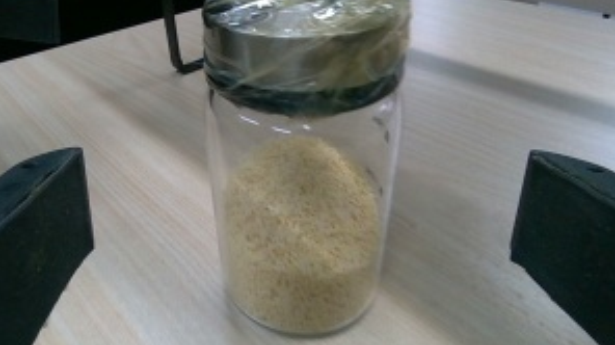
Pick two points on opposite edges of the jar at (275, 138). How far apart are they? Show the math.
Actual span ≈ 5.4 cm
Edges: (208, 138), (397, 138)
Apparent span = 397 - 208 = 189 px
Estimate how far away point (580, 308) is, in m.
0.069
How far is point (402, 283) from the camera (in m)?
0.173
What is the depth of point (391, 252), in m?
0.186
